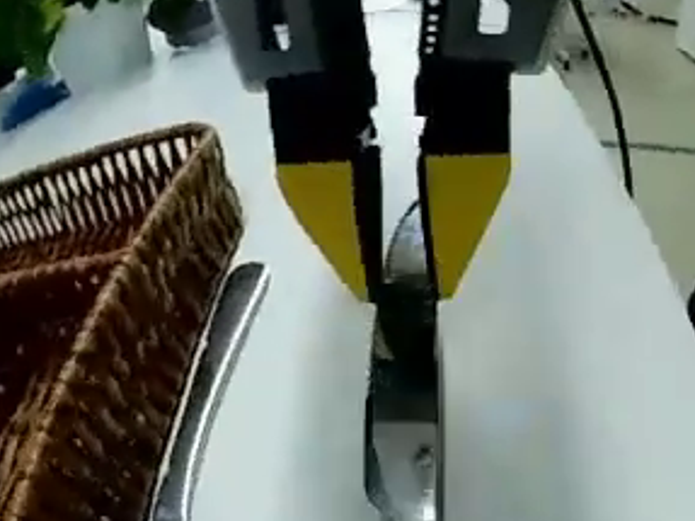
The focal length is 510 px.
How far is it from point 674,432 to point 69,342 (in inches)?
9.10

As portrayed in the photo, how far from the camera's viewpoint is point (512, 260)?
202mm

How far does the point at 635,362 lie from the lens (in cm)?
15.3

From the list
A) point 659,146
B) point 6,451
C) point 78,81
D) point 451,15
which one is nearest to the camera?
point 451,15

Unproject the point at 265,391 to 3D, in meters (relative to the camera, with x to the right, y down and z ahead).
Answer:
(-0.029, 0.044, 0.171)

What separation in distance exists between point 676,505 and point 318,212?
0.428ft

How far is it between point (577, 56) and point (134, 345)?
309.0 centimetres

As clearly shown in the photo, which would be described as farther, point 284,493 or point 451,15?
point 284,493

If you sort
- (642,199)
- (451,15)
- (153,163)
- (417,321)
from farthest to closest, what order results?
1. (642,199)
2. (153,163)
3. (417,321)
4. (451,15)

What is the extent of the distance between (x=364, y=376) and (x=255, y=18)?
0.116 m

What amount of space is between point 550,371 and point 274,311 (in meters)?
0.107

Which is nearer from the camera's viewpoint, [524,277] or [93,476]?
[93,476]

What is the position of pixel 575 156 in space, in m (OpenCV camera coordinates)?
(0.125, -0.064, 0.267)

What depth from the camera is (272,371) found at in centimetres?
17.7

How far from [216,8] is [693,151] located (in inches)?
85.09

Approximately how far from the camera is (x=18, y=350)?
187mm

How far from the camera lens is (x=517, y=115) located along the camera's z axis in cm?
31.7

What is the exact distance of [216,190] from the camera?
0.222m

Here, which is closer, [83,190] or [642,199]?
[83,190]

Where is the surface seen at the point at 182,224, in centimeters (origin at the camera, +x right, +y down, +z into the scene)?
(-6.3, -1.6, 19.1)

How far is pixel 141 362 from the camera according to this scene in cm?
15.4

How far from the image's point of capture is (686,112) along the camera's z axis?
1.990m

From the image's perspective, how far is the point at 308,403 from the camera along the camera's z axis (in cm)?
16.3
